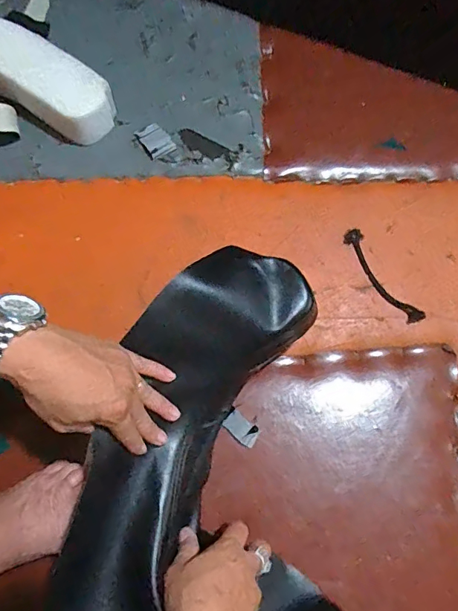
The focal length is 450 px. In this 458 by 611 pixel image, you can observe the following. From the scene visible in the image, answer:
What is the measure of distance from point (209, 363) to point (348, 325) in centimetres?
21.5

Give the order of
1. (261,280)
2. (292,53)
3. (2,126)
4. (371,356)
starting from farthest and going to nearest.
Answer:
1. (292,53)
2. (2,126)
3. (371,356)
4. (261,280)

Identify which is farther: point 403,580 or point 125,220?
point 125,220

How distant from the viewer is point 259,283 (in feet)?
1.647

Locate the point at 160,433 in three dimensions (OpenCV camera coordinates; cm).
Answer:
(-7.1, 13.4, 47.5)

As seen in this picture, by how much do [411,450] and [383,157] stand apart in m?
0.416

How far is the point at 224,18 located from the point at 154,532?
0.771 meters

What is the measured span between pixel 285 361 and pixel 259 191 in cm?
25.3

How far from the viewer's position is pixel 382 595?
1.665 feet

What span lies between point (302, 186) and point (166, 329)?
33.9cm

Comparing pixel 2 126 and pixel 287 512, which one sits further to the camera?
pixel 2 126

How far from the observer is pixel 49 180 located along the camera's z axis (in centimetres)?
67.1

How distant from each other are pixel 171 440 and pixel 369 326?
0.974ft

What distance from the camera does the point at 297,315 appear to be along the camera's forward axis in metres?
0.503

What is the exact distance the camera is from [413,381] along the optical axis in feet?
1.928

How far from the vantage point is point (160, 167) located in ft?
2.209

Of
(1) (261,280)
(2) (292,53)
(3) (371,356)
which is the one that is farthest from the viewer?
(2) (292,53)

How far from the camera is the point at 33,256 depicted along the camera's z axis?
638 mm

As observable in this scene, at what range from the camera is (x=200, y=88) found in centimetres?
70.7

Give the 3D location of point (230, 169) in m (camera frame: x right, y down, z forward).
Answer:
(0.002, -0.200, 0.666)

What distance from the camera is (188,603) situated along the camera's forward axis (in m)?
0.396

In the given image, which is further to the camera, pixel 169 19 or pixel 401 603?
pixel 169 19

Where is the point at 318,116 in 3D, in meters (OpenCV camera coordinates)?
(0.139, -0.294, 0.705)
